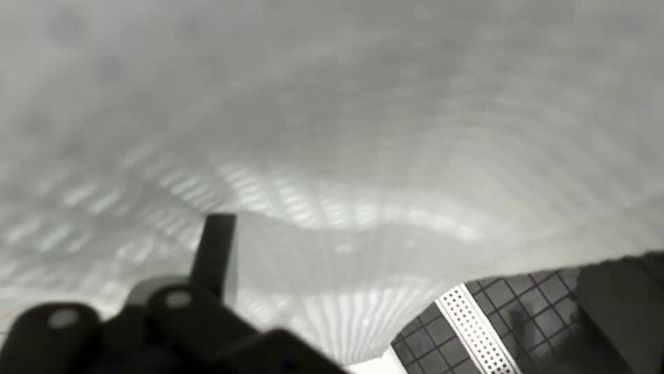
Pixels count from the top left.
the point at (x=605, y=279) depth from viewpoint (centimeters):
15.6
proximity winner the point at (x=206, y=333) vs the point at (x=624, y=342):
point at (x=206, y=333)
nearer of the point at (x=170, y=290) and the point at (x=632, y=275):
point at (x=170, y=290)
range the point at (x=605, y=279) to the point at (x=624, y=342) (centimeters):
1.6
